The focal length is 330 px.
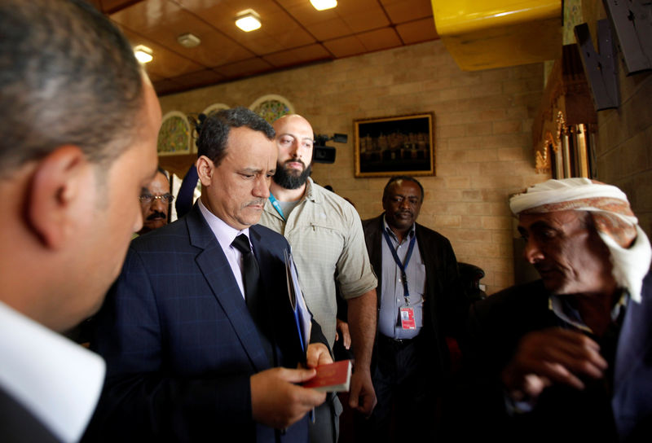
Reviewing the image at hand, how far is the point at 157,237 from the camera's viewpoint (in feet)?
3.98

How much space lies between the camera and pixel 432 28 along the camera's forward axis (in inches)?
177

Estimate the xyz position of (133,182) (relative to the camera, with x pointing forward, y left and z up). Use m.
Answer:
(0.57, 0.33, 0.07)

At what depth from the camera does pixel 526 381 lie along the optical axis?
96 cm

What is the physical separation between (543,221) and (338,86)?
500 centimetres

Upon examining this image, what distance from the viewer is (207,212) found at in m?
1.40

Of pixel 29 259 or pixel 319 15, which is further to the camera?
pixel 319 15

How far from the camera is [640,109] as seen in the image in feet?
4.00

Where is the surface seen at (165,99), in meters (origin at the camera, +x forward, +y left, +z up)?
(7.19, 3.52, 2.66)

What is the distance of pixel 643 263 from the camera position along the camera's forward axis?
972 mm

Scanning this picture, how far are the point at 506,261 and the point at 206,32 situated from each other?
523 centimetres

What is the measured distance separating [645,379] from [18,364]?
1.34 m

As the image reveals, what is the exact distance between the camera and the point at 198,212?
1.36 m

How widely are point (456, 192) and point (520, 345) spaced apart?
4132 millimetres

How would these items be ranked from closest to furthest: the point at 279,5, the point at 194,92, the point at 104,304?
the point at 104,304
the point at 279,5
the point at 194,92

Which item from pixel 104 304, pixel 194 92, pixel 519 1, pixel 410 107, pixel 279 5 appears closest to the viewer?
pixel 104 304

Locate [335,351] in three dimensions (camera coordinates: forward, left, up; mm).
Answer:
(2332, -66, -921)

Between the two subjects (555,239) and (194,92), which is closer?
(555,239)

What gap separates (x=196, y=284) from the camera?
1150mm

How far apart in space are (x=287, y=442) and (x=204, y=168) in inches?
45.1

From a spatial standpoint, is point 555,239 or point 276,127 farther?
point 276,127

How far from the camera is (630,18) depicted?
1148 mm

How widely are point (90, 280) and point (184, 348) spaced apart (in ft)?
2.05
